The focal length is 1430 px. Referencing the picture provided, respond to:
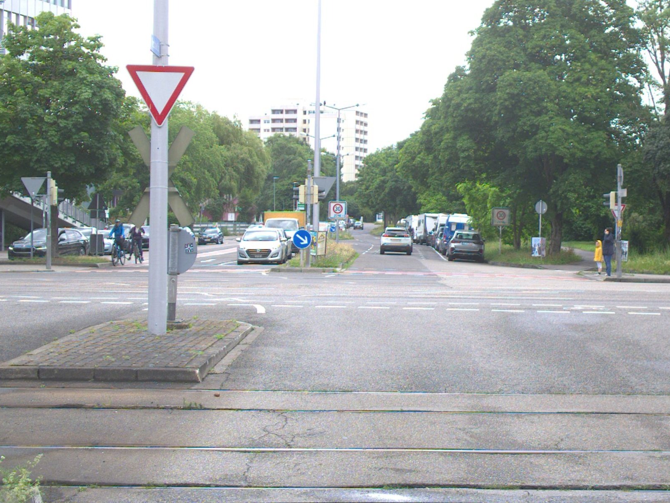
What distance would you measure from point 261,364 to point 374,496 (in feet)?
23.1

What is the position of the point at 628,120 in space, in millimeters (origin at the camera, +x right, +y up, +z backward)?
(13437, 5938, -65492)

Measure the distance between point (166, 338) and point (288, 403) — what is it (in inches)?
186

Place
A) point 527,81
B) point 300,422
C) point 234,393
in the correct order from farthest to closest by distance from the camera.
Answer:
1. point 527,81
2. point 234,393
3. point 300,422

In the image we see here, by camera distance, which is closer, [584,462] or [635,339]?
[584,462]

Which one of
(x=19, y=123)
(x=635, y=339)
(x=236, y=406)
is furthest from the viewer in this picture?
(x=19, y=123)

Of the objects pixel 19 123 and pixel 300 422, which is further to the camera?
pixel 19 123

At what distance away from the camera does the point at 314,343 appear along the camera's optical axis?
17187 millimetres

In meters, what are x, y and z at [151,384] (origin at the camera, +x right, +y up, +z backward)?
(-1.75, -1.25, -13.70)

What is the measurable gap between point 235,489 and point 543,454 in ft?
8.20

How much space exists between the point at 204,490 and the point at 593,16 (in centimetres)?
6124

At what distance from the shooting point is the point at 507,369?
48.9ft

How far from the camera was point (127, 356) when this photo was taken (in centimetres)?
1495

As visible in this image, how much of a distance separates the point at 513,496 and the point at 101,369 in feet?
21.3

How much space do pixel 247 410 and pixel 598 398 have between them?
3.43 metres

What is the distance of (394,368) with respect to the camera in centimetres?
1476

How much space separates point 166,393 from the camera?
13103mm

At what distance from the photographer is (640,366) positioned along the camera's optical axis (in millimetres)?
15160

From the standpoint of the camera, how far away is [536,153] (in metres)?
65.7

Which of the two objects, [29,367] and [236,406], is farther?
[29,367]

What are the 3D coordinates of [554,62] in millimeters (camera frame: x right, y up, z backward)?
(10217, 8733, -66689)

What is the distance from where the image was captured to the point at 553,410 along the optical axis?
12141 millimetres

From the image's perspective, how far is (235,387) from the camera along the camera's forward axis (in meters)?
13.4
